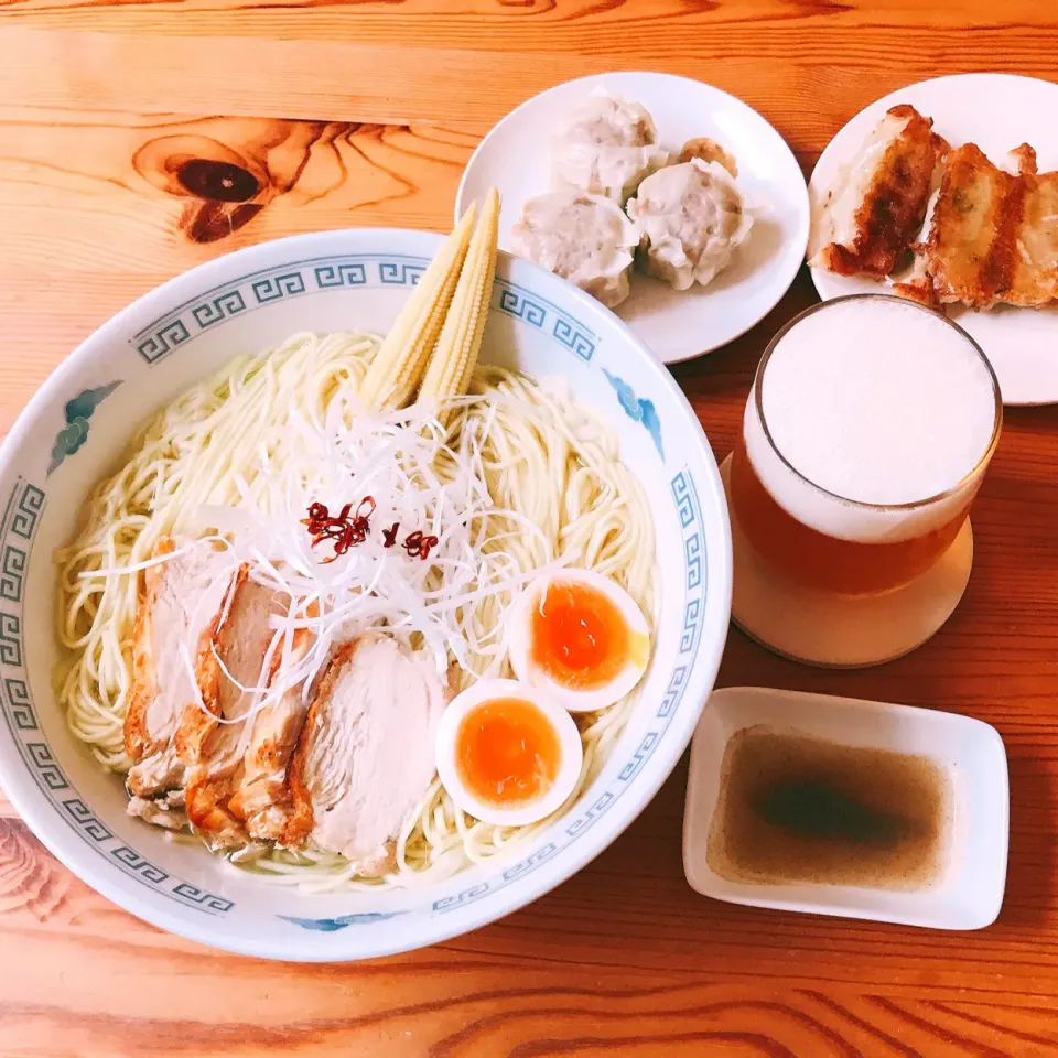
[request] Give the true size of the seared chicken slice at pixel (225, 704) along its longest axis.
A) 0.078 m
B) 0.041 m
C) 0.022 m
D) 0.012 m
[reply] A
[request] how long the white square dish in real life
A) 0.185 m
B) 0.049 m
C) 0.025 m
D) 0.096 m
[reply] D
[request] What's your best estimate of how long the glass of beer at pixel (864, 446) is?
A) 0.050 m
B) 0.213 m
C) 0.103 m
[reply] C
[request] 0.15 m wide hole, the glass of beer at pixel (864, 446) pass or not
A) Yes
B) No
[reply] A
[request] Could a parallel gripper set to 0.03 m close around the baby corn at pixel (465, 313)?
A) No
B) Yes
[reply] B
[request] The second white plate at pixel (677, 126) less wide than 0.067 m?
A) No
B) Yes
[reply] A
